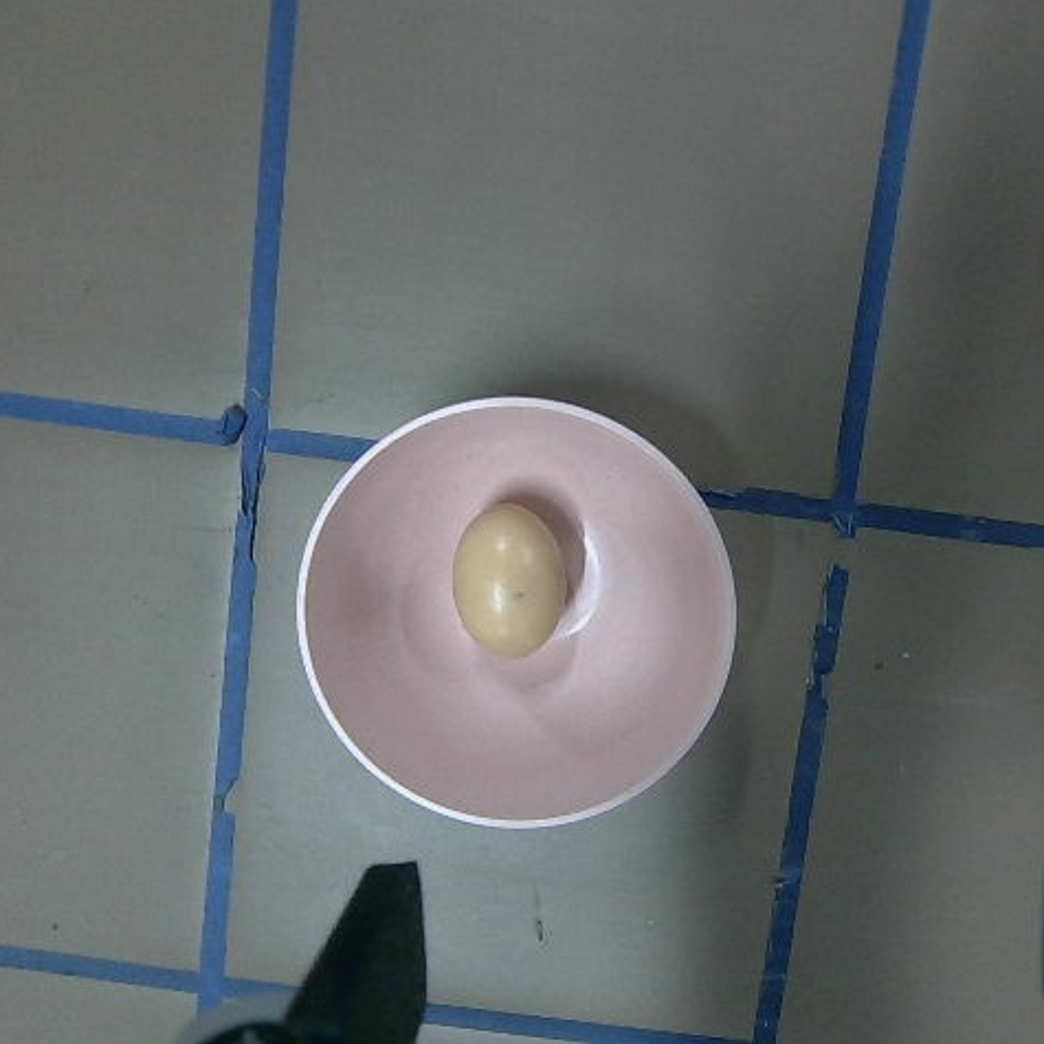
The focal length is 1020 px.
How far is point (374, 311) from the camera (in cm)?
37.9
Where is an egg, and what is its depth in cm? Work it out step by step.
Position in the image: (506, 565)
Endpoints: (509, 504), (509, 656)
Size in pixels = 656 − 504 = 152 px
Actual size ≈ 5.4 cm
Distance = focal length × actual size / size in pixels = 1020 × 5.4 / 152 = 36.2 cm
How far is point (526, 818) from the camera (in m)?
0.357
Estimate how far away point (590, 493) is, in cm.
36.4
